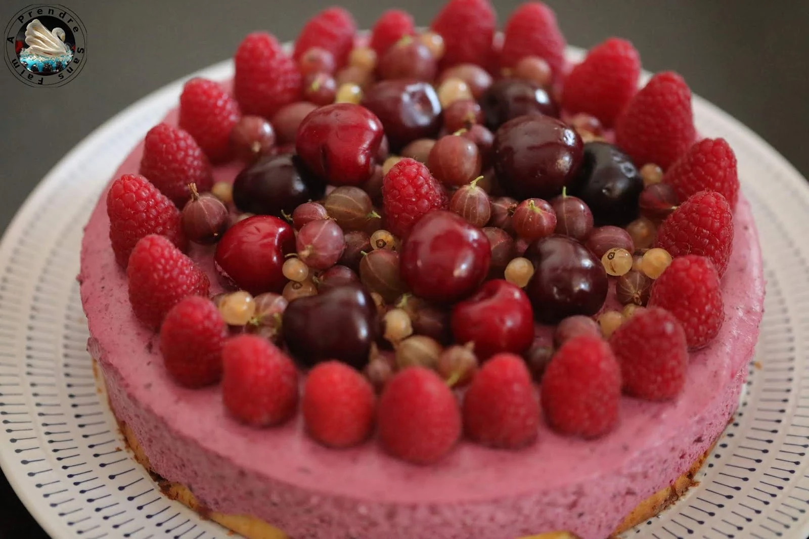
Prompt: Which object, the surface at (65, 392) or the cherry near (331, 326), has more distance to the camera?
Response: the surface at (65, 392)

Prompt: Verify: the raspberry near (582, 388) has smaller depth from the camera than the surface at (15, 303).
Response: yes

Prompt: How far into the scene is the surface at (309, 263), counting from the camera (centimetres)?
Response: 31.3 centimeters

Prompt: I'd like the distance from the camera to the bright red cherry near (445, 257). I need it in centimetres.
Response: 29.8 centimeters

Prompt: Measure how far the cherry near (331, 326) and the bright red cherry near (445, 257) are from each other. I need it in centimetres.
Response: 3.4 centimeters

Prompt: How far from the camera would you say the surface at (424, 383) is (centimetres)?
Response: 27.7 centimeters

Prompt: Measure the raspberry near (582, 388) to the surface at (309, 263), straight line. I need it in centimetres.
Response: 8.1 centimeters

